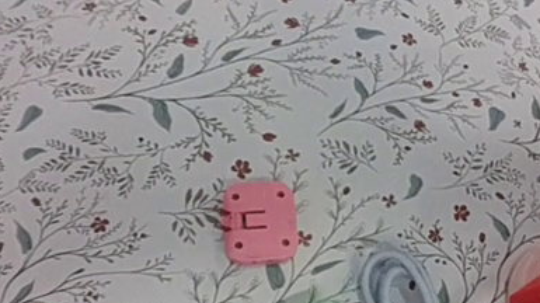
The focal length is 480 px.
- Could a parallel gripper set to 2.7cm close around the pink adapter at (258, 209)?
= no
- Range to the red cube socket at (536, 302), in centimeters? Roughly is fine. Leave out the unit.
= 33
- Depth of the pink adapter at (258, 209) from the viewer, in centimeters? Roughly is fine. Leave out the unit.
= 37
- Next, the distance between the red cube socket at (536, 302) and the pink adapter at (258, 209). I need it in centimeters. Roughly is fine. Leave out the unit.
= 22
